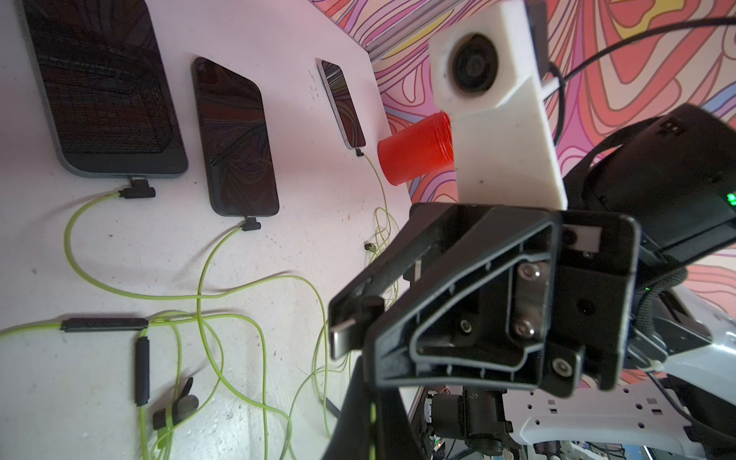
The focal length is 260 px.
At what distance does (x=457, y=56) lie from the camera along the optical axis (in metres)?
0.108

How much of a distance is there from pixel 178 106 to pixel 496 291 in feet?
0.919

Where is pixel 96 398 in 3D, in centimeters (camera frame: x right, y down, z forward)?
(-15.6, 9.2, 14.6)

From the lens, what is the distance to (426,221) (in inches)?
4.71

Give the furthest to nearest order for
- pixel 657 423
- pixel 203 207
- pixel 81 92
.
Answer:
pixel 657 423
pixel 203 207
pixel 81 92

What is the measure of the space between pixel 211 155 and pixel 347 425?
0.807 ft

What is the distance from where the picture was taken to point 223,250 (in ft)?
0.750

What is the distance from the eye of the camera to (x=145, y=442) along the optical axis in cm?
15.8

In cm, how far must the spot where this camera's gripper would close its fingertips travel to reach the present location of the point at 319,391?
22.6

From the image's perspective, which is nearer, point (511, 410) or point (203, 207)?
point (203, 207)

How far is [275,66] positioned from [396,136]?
28.5 cm

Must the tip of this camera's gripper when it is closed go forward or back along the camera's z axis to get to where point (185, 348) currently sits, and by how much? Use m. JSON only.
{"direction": "forward", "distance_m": 0.092}

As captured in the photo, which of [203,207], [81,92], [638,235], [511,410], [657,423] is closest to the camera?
[638,235]

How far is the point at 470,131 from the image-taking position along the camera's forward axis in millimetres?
129

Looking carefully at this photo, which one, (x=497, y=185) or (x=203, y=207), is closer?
(x=497, y=185)

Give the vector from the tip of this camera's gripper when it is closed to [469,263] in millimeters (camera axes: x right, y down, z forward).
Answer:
(34, -39, -8)

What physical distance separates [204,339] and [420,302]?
197 millimetres

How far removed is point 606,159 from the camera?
6.10 inches

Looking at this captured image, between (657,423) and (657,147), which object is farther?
(657,423)

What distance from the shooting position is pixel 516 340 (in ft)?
0.337

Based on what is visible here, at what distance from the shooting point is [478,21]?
0.315 feet

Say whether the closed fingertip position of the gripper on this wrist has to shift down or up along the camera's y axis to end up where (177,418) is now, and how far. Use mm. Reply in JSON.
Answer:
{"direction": "down", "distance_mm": 64}

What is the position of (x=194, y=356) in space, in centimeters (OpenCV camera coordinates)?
(-13.0, 9.1, 19.2)

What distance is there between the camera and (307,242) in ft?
1.048

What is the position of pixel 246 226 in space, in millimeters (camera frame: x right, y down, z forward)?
(-119, 0, 249)

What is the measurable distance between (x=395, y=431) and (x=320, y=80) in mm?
482

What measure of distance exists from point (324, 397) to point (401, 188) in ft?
1.544
